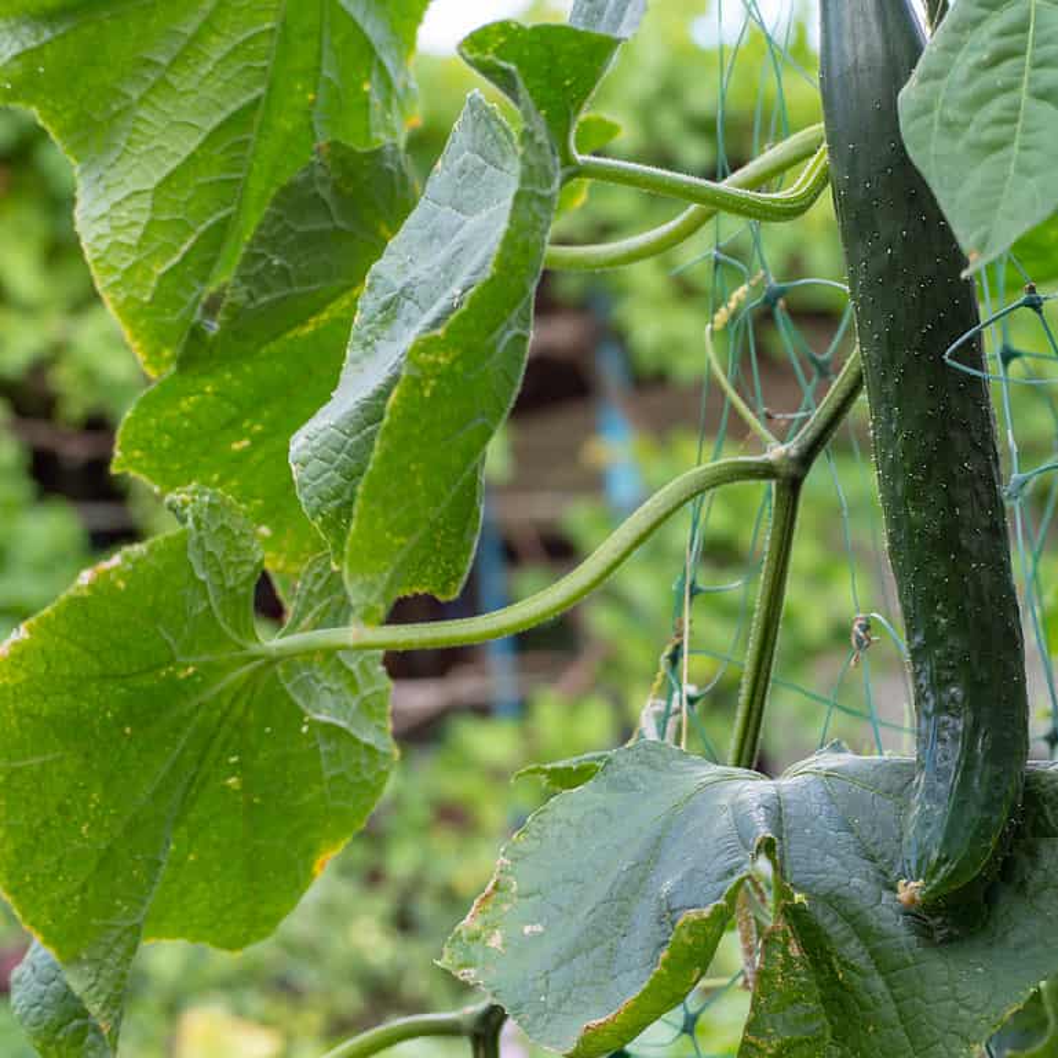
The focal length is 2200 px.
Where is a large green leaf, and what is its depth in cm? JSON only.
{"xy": [448, 334], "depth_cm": 61.1}
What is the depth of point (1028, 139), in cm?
56.5
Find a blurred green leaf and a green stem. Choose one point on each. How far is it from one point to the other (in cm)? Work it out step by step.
Blurred green leaf: at (274, 347), depth ≈ 85.5 cm
Green stem: at (602, 554), depth ≈ 71.4 cm
Gap in the image plane ≈ 15.6 cm
Depth gap = 85.5 − 71.4 = 14.1 cm
Distance = √(gap in the image plane² + depth gap²) = √(15.6² + 14.1²) = 21.0 cm
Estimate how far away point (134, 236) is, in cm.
86.3
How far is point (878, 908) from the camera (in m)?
0.664
